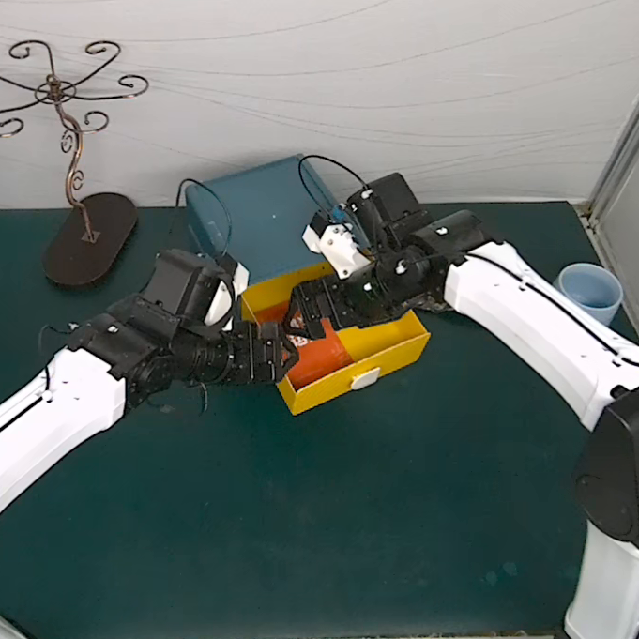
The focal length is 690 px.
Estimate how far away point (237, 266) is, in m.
0.782
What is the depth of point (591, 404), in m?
0.517
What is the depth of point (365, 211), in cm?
72.3
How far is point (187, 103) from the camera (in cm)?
111.0
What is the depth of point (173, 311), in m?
0.634
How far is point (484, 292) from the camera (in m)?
0.592
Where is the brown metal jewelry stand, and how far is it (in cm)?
(94, 230), 117.0 cm
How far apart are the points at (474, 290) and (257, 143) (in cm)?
64.8
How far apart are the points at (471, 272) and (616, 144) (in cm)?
73.8
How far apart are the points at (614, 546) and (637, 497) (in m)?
0.079
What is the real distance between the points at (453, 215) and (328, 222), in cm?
17.8
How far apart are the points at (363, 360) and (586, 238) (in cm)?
65.7
